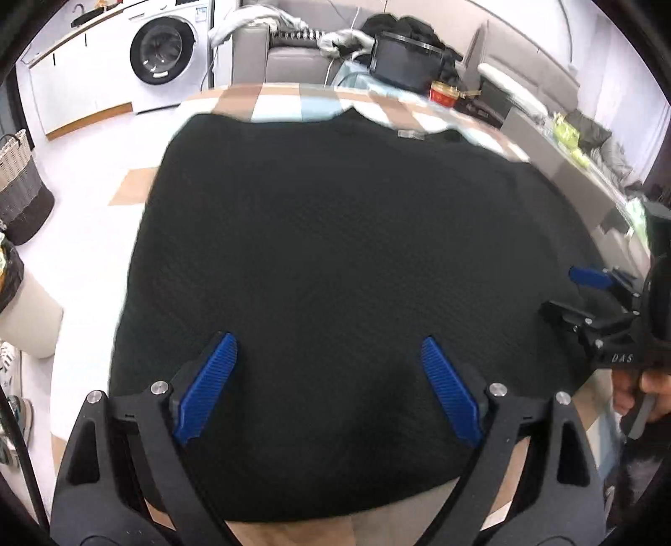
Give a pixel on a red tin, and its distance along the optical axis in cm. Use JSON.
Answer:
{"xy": [443, 93], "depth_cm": 81.6}

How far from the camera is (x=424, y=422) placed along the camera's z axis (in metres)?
0.110

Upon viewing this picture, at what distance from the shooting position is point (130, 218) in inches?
7.17

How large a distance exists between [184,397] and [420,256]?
16.0 cm

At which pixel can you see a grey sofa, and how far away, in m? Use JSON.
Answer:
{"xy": [294, 59], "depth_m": 1.155}

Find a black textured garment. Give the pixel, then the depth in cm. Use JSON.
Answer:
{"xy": [336, 252], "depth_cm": 16.5}

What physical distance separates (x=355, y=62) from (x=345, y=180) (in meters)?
1.372

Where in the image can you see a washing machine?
(168, 55)

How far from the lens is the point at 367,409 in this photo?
11.3 centimetres

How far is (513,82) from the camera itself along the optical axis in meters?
1.611

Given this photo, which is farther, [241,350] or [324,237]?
[324,237]

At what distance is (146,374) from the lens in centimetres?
10.1

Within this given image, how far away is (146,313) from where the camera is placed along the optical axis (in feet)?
0.396

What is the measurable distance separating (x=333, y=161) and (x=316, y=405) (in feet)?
0.617

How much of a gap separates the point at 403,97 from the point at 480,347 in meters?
0.962

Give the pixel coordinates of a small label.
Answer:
(410, 135)

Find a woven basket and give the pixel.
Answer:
(21, 185)

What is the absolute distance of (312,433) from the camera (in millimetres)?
103

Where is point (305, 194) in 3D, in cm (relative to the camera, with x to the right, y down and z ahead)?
(-1.6, -5.2, 18.6)

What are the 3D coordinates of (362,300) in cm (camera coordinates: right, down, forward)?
(2.0, 2.1, 14.8)

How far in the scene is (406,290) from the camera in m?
0.156

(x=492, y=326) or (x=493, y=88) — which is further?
(x=493, y=88)
